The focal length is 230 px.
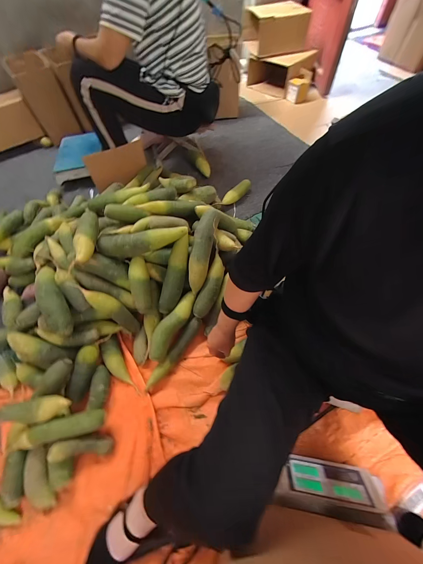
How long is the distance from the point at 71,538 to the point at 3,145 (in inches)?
77.04

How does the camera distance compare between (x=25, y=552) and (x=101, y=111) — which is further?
(x=101, y=111)

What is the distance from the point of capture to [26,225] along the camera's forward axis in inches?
40.41

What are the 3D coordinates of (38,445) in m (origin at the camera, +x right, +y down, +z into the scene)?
(-0.445, 0.422, 0.605)

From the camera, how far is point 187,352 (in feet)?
2.549

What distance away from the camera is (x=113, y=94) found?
91.0cm

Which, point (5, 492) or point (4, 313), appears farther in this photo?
point (4, 313)

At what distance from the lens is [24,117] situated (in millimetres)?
1362

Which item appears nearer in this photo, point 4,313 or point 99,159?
point 4,313

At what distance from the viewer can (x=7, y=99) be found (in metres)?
1.424

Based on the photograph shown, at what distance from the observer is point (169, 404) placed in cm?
69.7

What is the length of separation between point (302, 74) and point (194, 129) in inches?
37.78

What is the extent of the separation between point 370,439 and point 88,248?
94.4 cm

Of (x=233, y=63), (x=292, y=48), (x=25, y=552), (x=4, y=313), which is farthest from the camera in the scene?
(x=292, y=48)

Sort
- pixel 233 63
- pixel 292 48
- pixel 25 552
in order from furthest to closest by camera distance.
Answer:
pixel 292 48 → pixel 233 63 → pixel 25 552

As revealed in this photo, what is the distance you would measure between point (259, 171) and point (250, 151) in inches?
7.53

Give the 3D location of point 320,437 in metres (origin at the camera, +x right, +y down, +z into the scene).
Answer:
(0.294, 0.418, 0.631)

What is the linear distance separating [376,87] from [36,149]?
241.6cm

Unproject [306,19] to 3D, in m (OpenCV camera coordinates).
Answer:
(0.562, -1.554, 1.386)

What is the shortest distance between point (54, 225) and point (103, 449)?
0.768m

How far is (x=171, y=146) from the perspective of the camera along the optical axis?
1255 millimetres

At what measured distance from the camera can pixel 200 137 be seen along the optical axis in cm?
139.1

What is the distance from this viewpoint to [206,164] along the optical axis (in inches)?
48.53
